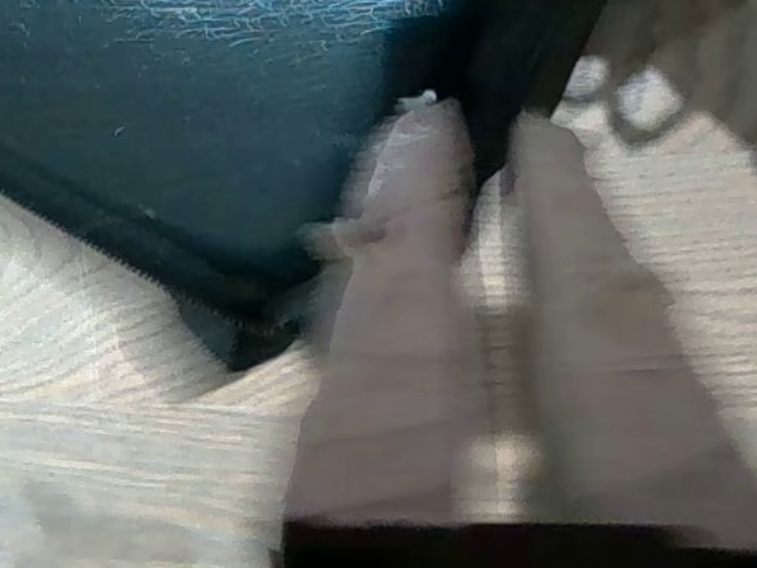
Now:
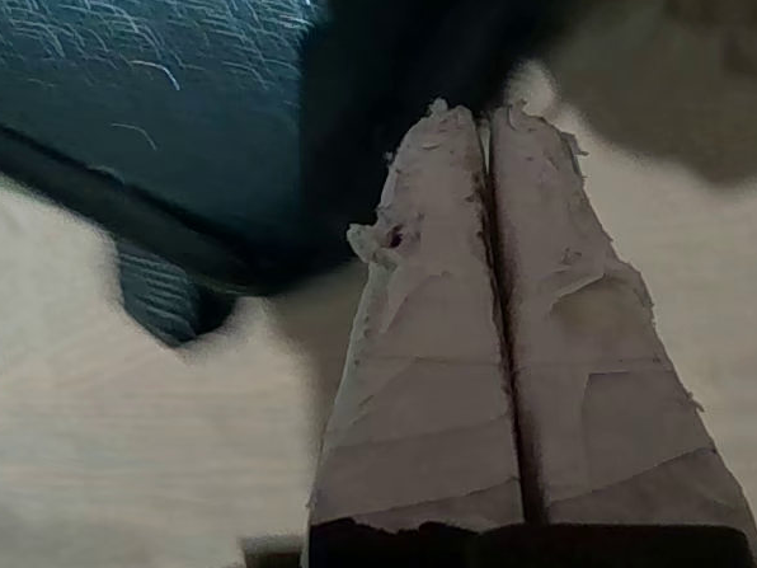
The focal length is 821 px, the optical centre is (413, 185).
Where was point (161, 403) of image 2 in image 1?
[203, 417]
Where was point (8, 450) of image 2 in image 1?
[65, 447]
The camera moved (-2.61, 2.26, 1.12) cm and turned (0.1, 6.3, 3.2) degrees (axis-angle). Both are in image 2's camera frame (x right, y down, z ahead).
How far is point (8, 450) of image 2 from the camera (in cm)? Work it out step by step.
In image 1: (65, 447)
Lens distortion: small
Corrected for the turn = (65, 447) rotated by (-0.1, -6.3, -3.2) degrees = (-31, 486)
Disparity in x = -31 - 8 = -39 px
Pixels from centre = -31 - 413 = -444 px
Depth = (focal length * move right - pixels from centre * move ahead) / disparity = (821 * (-2.61) - (-444) * 1.12) / (-39) = (-2142.81 - (-497.28)) / (-39) = -1645.53 / (-39) = 42.2 cm
